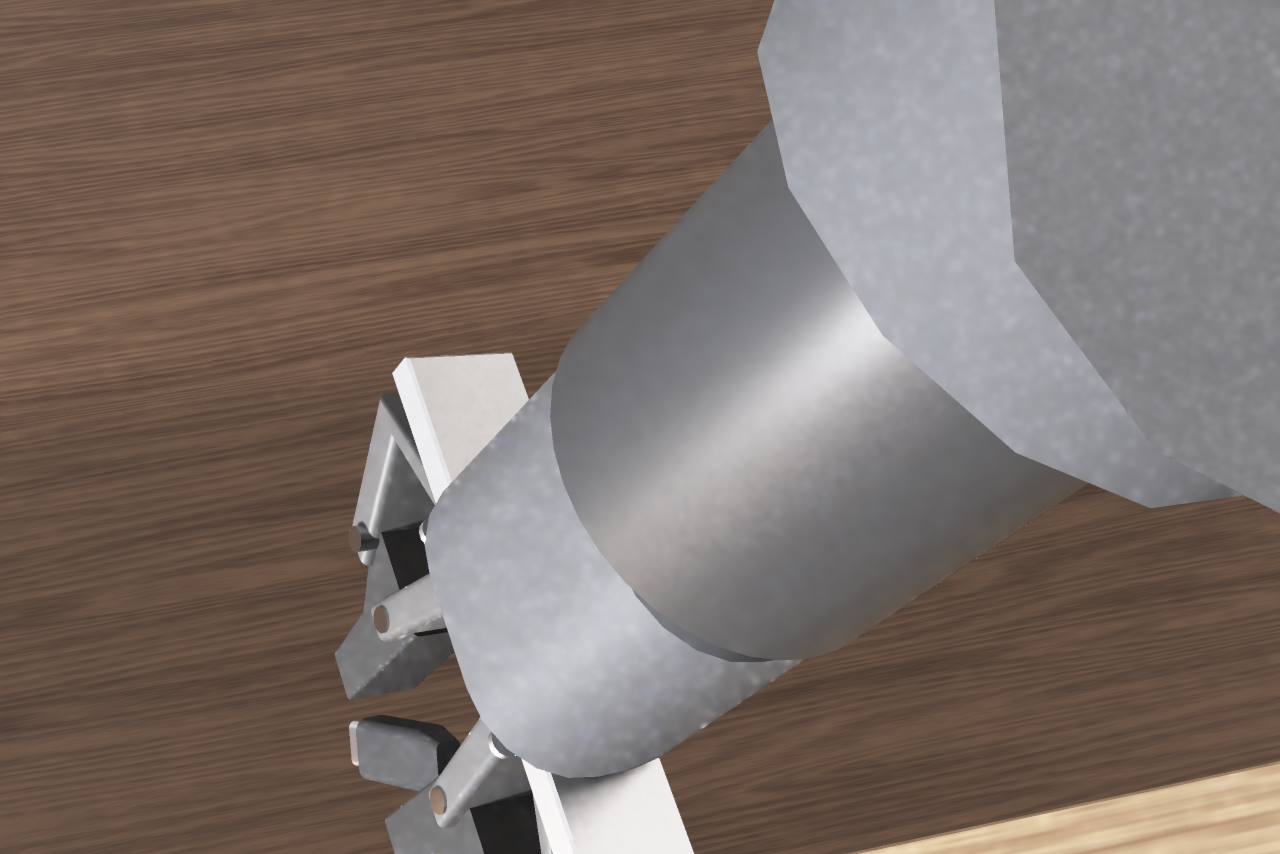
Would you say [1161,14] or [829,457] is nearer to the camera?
[1161,14]

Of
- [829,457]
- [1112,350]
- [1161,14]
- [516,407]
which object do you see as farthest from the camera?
[516,407]

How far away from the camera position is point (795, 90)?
170 mm

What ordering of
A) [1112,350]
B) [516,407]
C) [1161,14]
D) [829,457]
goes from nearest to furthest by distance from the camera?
[1161,14] < [1112,350] < [829,457] < [516,407]

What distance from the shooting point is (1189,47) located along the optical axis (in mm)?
111

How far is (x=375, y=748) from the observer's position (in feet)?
1.032

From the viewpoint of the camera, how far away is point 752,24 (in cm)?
223.4

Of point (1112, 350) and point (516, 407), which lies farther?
point (516, 407)

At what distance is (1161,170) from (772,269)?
72mm

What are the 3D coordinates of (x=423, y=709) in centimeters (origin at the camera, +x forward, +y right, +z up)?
(153.0, -18.6, -24.3)

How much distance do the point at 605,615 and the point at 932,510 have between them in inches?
2.11

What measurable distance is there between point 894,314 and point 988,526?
0.142ft

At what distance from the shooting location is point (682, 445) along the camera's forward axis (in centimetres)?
20.2

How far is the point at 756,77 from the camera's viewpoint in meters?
2.158

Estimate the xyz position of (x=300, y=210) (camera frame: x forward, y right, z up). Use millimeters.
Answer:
(1983, -379, 241)

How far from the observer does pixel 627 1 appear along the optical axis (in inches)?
89.28

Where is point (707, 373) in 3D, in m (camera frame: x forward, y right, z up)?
(0.197, 0.007, 0.006)

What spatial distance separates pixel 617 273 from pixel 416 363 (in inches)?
64.47

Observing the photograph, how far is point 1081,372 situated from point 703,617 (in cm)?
7.1

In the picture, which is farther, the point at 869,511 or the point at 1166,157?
the point at 869,511

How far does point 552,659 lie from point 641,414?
4.8 cm

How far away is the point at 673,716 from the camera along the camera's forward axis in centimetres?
24.2

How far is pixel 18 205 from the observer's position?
198.7 centimetres
